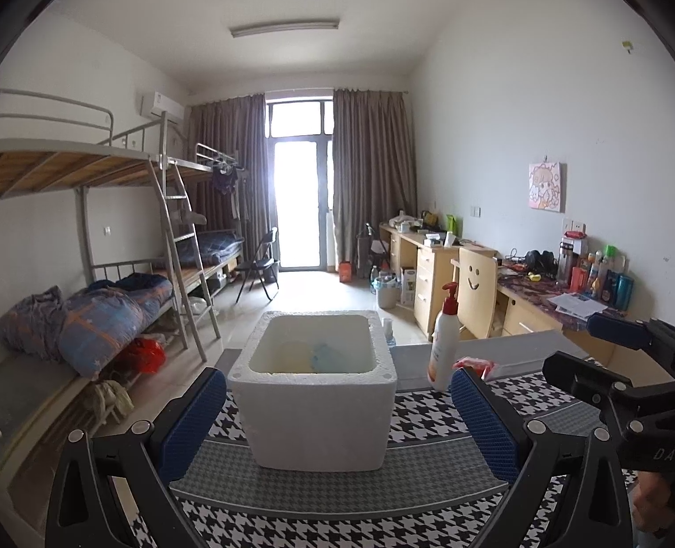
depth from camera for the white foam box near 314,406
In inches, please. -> Maybe 9.7 inches.
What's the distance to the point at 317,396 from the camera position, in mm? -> It's 241 millimetres away.
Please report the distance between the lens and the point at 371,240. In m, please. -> About 3.313 metres from the camera.
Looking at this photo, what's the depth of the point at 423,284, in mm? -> Estimated at 2057 millimetres.
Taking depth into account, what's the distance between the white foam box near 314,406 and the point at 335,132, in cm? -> Best guess: 381.1 centimetres.
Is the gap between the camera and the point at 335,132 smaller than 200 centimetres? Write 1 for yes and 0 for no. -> 0
